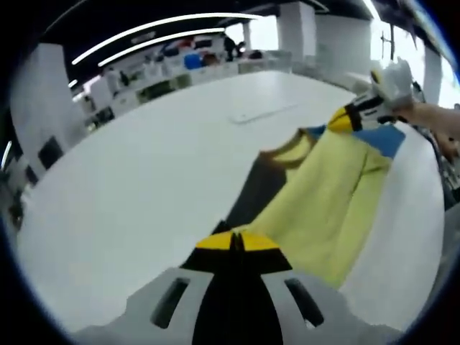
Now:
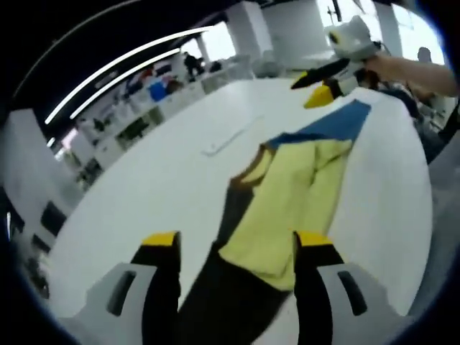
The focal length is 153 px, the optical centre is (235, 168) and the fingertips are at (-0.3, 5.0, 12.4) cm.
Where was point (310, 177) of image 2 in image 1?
[356, 179]
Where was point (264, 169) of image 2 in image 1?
[301, 154]
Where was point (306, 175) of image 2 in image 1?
[352, 176]
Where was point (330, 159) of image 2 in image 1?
[372, 169]
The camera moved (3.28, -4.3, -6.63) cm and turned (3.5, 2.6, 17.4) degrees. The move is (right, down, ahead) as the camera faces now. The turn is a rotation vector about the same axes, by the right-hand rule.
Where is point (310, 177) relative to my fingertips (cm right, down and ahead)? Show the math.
In image 1: (356, 179)
Lens distortion: too large to triangulate
Depth ~ 25.9 cm
Right of the camera ~ 14.0 cm
Down from the camera ~ 1.7 cm
Offset = (right, down, depth) - fingertips = (14.0, 1.7, 25.9) - (-0.3, 5.0, 12.4) = (14.3, -3.3, 13.5) cm
Between the fingers? no
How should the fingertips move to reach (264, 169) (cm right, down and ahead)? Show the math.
In image 1: (301, 154)
Lens distortion: too large to triangulate
Depth ~ 31.6 cm
Right of the camera = (x - centre x) * depth / focal length = (264 - 235) * 31.6 / 153 = 6.0 cm
Down from the camera = (y - centre y) * depth / focal length = (169 - 168) * 31.6 / 153 = 0.2 cm
Offset = (right, down, depth) - fingertips = (6.0, 0.2, 31.6) - (-0.3, 5.0, 12.4) = (6.3, -4.8, 19.2) cm
Between the fingers? no
